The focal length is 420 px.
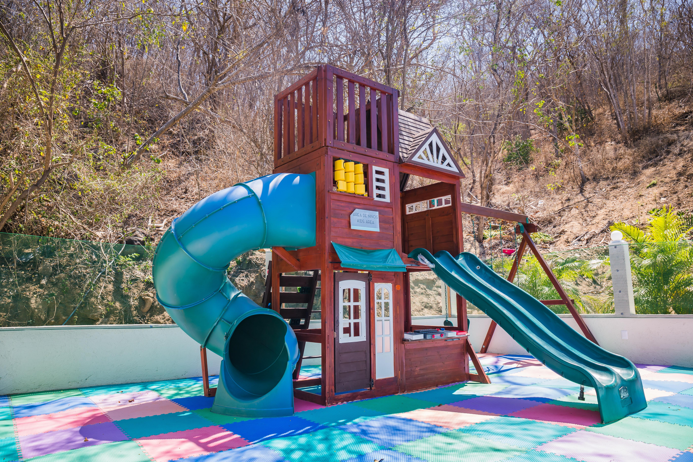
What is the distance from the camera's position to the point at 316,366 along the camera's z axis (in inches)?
414

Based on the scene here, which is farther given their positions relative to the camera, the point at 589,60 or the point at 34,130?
the point at 589,60

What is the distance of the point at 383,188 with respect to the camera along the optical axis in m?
7.64

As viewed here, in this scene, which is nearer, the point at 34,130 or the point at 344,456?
the point at 344,456

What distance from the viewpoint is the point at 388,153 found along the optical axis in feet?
25.6

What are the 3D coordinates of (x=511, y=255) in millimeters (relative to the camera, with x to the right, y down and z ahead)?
(5559, 829, 14297)

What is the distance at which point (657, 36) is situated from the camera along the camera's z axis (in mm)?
18078

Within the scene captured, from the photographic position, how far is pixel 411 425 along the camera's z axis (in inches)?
206

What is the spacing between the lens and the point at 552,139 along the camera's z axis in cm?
2092

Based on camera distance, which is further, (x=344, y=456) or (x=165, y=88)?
(x=165, y=88)

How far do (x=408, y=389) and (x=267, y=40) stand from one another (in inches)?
339

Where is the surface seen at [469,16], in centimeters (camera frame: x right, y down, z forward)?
(378, -660, 1306)

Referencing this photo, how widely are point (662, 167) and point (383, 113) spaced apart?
47.0 feet

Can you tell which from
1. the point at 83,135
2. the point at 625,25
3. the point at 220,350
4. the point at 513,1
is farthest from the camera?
the point at 625,25

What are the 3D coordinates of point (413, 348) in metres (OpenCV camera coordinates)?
(1.18, 2.08, 7.52)

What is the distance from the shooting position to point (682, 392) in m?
6.44

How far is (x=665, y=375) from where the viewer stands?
7.87 meters

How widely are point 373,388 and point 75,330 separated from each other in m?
5.54

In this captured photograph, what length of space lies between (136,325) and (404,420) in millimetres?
5789

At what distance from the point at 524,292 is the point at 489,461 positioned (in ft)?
13.3

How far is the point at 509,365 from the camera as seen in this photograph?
9.67m

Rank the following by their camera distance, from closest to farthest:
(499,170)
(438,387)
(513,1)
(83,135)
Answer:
(438,387), (83,135), (513,1), (499,170)

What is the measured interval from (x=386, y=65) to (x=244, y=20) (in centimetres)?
398
